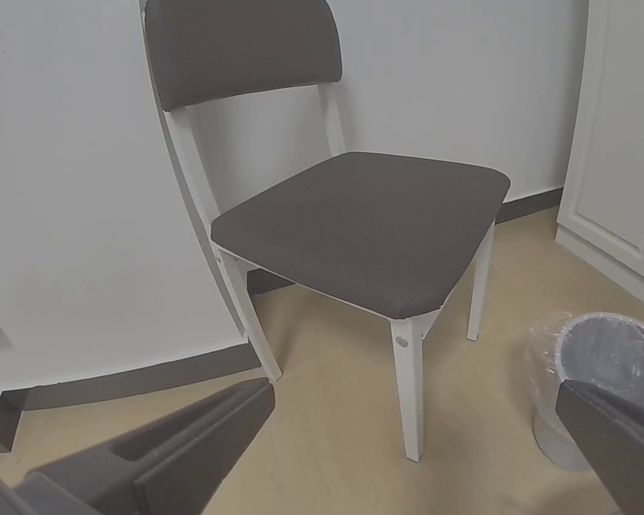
Which is nearest the camera out of the spot at pixel x=242, y=375 and the spot at pixel x=154, y=245?
The spot at pixel x=154, y=245.
Which is nearest the camera out of the spot at pixel x=463, y=354 and the spot at pixel x=351, y=453?
The spot at pixel x=351, y=453.
Which is nearest the camera out of the spot at pixel x=486, y=162 and the spot at pixel x=291, y=11?
The spot at pixel x=291, y=11.
Could you work out the distance between the spot at pixel x=426, y=225 and the spot at pixel x=154, y=245 in inches?
Approx. 19.2 inches.
depth of the spot at pixel x=426, y=225
In inches, please.
Approx. 14.5 inches.
